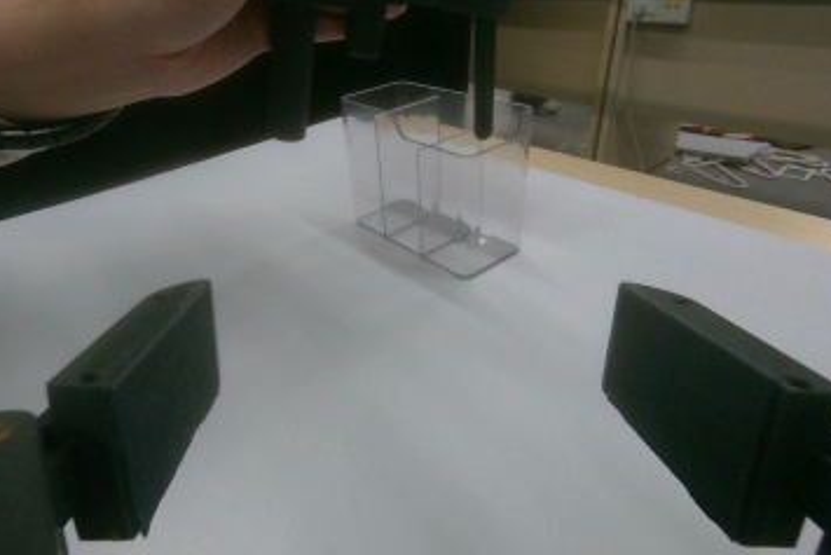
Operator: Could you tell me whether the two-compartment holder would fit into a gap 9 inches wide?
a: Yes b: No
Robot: a: Yes
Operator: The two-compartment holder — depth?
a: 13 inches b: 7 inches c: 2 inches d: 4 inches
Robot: a: 13 inches
